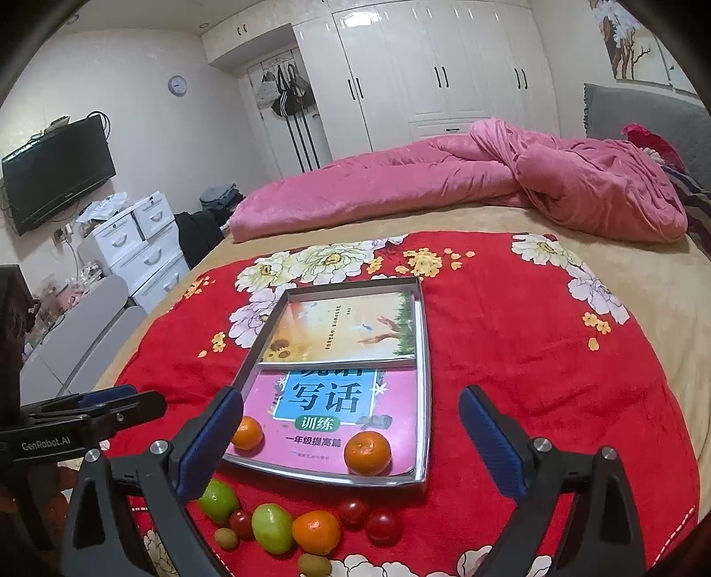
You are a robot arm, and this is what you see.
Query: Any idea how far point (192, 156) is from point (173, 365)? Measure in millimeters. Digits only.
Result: 2362
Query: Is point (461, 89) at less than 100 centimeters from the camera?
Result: no
